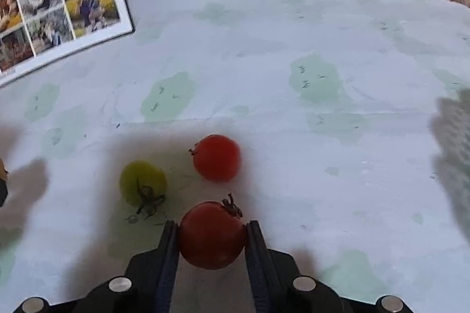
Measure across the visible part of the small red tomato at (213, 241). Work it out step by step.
True size ≈ 2.8 cm
Endpoints: (201, 202), (221, 267)
Size in the image = √((221 − 201)² + (267 − 202)²) = 68 px
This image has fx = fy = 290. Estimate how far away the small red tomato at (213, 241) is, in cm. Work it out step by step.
Depth = focal length × true size / size in the image = 290 × 2.8 / 68 = 11.9 cm
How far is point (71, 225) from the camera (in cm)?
16.6
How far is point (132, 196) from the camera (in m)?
0.154
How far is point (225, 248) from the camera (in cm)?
11.0
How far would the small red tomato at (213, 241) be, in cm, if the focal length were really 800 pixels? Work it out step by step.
Depth = focal length × true size / size in the image = 800 × 2.8 / 68 = 32.9 cm
